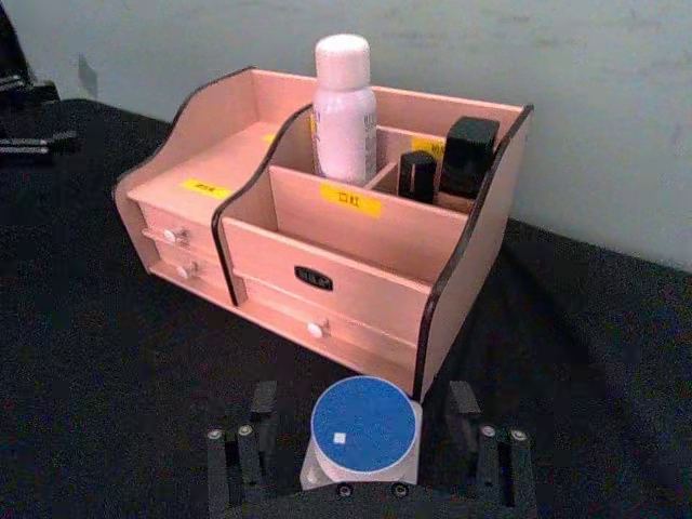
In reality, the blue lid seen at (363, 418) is 0.049 m wide.
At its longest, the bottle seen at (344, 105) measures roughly 0.096 m.
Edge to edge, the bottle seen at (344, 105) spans 0.042 m.
